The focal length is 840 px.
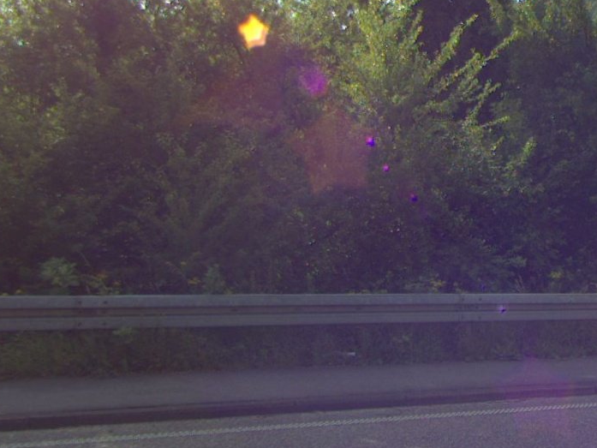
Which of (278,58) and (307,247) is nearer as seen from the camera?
(307,247)

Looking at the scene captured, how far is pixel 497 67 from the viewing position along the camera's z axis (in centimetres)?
1722

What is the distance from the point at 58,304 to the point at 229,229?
2346mm

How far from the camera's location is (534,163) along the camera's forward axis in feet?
41.6

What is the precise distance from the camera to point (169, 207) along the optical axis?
11019 mm

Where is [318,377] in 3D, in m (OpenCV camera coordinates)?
(0.20, 1.39, 8.02)

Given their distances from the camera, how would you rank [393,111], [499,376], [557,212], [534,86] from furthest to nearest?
[534,86] → [557,212] → [393,111] → [499,376]

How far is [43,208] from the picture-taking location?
979 centimetres

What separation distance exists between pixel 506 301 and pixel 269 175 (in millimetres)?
3079

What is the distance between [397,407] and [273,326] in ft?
8.15

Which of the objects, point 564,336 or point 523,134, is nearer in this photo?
point 564,336

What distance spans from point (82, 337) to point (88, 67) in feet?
12.0

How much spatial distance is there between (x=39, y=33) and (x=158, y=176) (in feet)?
12.6

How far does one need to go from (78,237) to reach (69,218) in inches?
12.5

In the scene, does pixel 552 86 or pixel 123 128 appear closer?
pixel 123 128

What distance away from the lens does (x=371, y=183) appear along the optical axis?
1037cm

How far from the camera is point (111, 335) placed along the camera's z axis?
8528mm

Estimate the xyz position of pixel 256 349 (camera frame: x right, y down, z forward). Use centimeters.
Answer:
(-40, 123, 886)

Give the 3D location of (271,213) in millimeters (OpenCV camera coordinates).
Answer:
(-282, -118, 10234)

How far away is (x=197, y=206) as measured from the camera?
9904 millimetres

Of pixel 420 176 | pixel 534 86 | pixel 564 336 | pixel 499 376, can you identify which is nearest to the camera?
pixel 499 376

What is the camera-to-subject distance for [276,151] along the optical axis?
469 inches

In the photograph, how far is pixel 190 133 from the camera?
1133 cm
